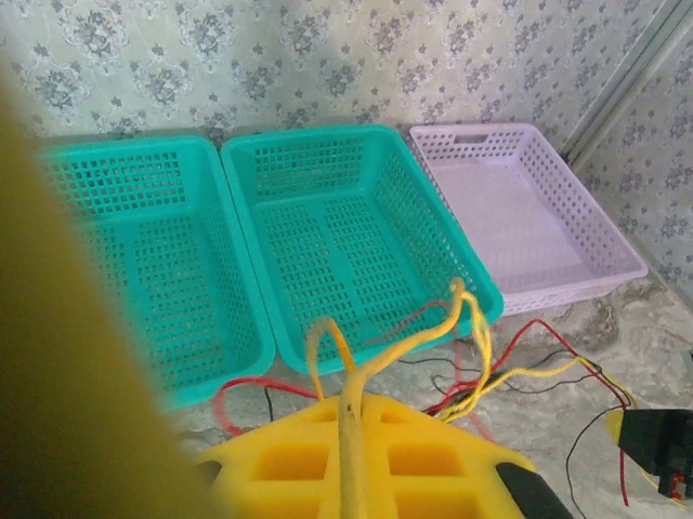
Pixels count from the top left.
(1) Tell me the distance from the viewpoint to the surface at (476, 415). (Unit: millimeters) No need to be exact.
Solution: 511 mm
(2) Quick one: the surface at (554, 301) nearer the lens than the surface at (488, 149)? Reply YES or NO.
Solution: YES
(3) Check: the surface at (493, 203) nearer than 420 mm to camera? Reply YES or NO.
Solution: NO
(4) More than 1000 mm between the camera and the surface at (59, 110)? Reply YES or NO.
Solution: NO
